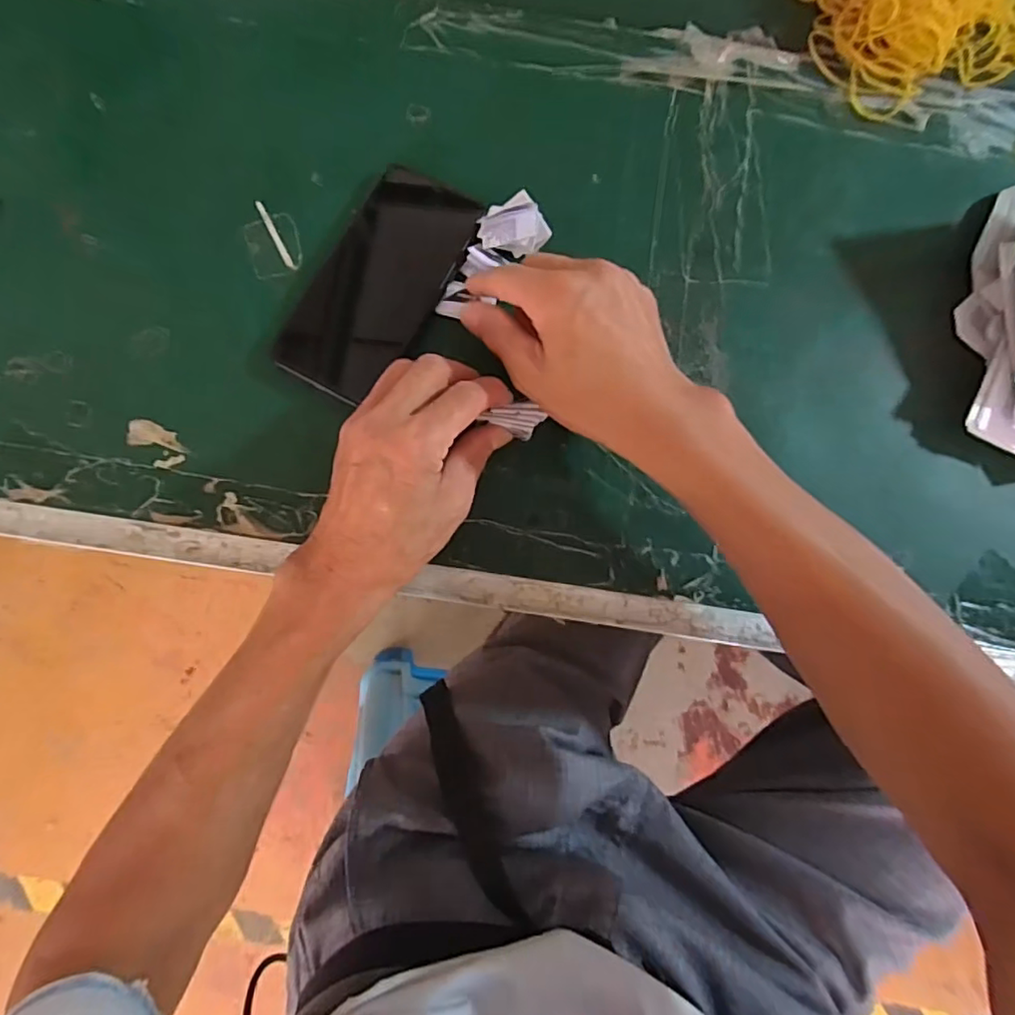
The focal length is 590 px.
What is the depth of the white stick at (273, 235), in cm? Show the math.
Edge pixels: (256, 201), (293, 271)
True size ~ 5.2 cm
Size in pixels = sqrt((293 - 256)**2 + (271 - 201)**2) = 79 px
Distance = focal length * true size / size in pixels = 590 * 5.2 / 79 = 38.8 cm
